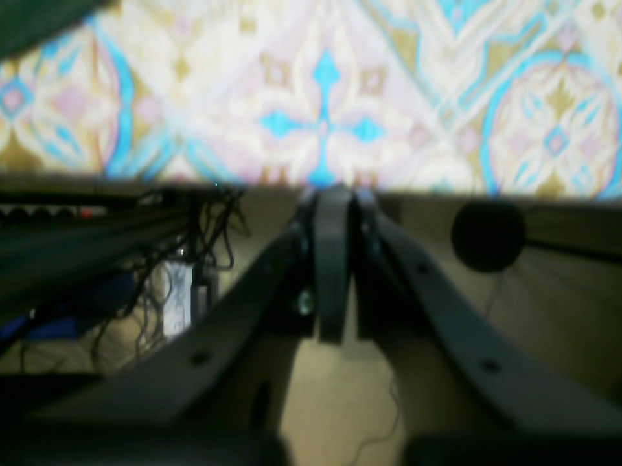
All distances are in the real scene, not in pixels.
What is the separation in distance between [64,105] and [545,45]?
0.23 metres

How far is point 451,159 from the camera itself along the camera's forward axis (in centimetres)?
17.4

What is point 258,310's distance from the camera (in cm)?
7.2

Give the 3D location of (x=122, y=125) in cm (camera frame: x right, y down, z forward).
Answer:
(-7.9, -4.5, 15.7)

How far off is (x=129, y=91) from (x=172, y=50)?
0.03 m

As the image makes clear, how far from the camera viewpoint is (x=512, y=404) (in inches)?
1.87

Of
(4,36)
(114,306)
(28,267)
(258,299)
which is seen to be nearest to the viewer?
(258,299)

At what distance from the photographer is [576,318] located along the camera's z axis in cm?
100.9

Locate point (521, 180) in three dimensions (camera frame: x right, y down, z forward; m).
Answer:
(0.112, -0.028, 0.180)

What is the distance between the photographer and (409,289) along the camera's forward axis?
75mm

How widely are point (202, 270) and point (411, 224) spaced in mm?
541

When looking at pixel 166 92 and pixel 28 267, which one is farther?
pixel 28 267

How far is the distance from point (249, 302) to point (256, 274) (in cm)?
1.0

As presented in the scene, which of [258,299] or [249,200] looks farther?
[249,200]

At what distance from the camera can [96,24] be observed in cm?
15.1

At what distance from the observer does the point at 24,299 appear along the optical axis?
0.28 metres

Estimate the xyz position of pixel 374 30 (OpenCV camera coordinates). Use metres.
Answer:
(0.030, -0.094, 0.162)

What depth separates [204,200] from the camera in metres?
0.90

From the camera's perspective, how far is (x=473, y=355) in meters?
0.06

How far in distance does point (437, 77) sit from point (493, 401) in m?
0.16

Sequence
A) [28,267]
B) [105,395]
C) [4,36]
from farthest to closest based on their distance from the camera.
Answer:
[28,267] → [4,36] → [105,395]

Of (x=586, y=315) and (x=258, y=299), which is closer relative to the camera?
(x=258, y=299)

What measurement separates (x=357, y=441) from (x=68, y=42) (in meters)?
1.10
